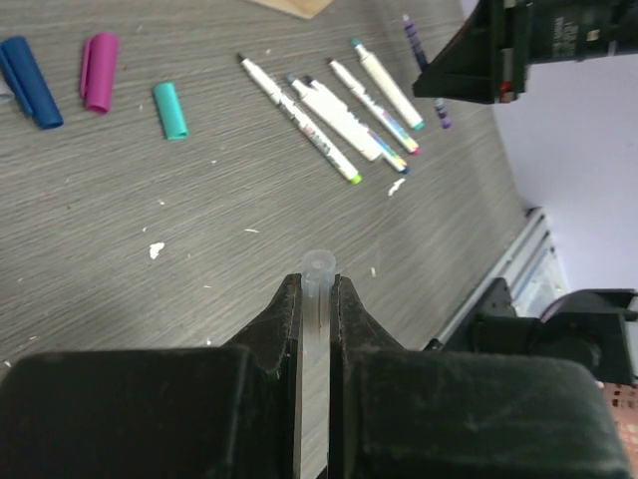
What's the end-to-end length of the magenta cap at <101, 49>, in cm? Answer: Somewhere around 4.3 cm.
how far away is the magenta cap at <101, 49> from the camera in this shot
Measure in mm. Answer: That's 202 mm.
